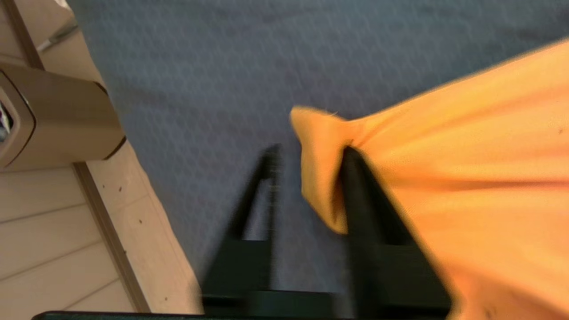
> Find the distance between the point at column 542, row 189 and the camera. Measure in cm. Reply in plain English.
The point at column 542, row 189 appears at a camera distance of 12.0cm.
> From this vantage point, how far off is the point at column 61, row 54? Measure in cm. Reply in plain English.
Seen from the camera, the point at column 61, row 54 lies at a depth of 102.3cm.
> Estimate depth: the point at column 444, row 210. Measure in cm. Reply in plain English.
Along the camera's viewing axis, the point at column 444, row 210 is 13.3cm out.
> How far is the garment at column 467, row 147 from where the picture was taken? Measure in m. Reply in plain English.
The garment at column 467, row 147 appears at a camera distance of 0.124m.
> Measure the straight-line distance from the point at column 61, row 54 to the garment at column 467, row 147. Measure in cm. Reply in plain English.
In the real scene, the point at column 61, row 54 and the garment at column 467, row 147 are separated by 130.9cm, point to point.
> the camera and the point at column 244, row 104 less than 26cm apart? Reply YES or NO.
YES.
